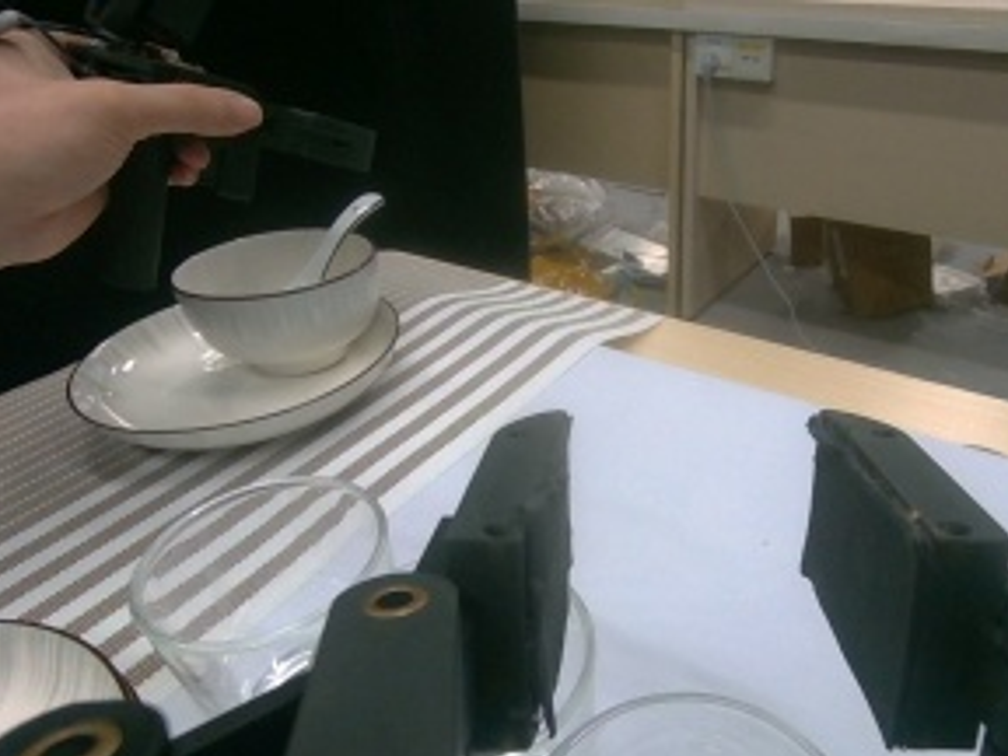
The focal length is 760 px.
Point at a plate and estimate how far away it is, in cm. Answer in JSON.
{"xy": [162, 393], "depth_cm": 45.3}
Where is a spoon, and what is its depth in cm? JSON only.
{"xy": [358, 211], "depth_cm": 49.8}
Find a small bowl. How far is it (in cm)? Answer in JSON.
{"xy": [285, 327], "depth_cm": 41.9}
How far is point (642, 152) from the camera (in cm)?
181.7
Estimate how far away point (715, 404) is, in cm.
44.3
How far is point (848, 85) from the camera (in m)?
1.50
